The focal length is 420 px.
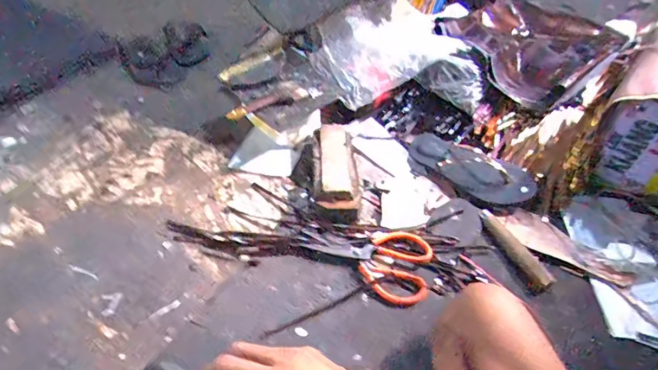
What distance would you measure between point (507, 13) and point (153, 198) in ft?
3.504

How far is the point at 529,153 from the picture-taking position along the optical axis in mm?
834

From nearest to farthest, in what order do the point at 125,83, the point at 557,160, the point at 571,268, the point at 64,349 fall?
the point at 64,349, the point at 571,268, the point at 557,160, the point at 125,83

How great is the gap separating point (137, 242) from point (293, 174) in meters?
0.305

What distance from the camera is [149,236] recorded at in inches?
27.92

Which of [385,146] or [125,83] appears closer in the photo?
[385,146]

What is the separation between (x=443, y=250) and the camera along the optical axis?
2.328 ft

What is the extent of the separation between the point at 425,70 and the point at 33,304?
82.2cm

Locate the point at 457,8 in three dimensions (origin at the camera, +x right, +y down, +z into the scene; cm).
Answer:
(37.1, -50.8, 119.5)

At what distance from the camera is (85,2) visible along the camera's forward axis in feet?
3.098

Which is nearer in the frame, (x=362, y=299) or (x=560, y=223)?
(x=362, y=299)

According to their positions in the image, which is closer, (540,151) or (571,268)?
(571,268)

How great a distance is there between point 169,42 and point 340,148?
532 mm

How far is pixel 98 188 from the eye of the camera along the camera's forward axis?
784mm

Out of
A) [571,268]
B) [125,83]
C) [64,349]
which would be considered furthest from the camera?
[125,83]

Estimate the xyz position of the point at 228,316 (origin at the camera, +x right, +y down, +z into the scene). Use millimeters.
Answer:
(-149, 195, 616)

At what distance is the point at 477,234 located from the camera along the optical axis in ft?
2.392

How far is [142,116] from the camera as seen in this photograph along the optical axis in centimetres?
94.0

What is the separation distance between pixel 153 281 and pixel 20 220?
28.4 centimetres

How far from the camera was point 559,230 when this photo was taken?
75.2 centimetres

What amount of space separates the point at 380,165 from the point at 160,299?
490 millimetres

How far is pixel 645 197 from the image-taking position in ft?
2.587

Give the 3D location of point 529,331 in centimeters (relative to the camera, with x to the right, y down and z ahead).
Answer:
(24.3, 17.8, 50.3)
